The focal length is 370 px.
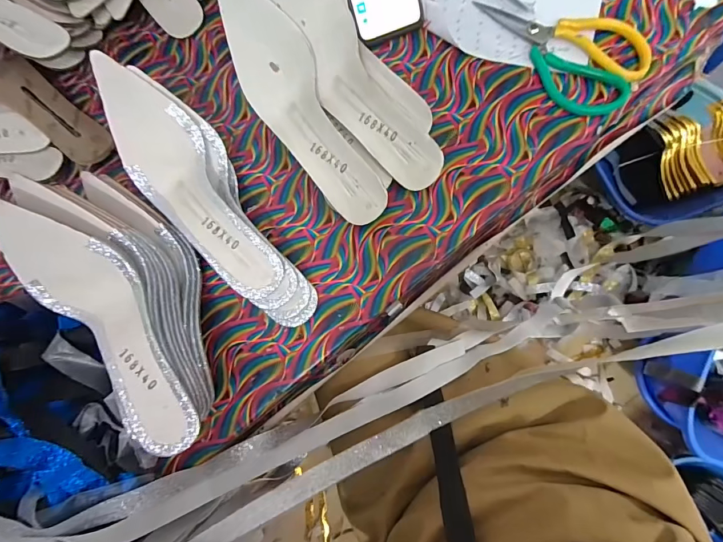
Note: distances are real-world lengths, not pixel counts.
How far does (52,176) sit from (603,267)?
1.171 m

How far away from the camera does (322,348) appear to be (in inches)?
15.09

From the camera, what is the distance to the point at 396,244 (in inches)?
15.43

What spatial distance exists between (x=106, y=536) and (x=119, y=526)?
12 millimetres

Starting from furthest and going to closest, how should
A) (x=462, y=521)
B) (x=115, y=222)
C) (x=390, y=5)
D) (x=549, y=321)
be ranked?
(x=549, y=321) > (x=390, y=5) > (x=115, y=222) > (x=462, y=521)

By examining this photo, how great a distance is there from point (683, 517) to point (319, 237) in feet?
1.424

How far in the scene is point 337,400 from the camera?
1.468 feet

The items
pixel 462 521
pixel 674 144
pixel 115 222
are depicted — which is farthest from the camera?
pixel 674 144

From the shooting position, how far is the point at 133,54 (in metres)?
0.487

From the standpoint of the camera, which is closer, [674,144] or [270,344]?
[270,344]

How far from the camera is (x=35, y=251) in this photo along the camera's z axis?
1.055ft

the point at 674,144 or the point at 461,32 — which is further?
the point at 674,144

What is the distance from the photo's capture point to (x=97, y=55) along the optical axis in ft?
1.132

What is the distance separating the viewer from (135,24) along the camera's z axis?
19.38 inches

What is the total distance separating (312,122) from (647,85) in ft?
1.153

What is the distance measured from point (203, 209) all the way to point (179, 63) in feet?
0.757

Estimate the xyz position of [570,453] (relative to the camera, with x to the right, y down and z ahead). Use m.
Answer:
(0.213, 0.188, 0.366)

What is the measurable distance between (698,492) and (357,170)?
104.9cm

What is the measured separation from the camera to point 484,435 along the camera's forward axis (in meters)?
0.398

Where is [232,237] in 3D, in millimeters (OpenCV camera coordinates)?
(-127, -32, 365)

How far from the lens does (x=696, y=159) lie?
0.897 meters

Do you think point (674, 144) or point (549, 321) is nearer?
point (549, 321)

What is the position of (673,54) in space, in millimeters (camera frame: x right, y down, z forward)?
(323, -224, 383)
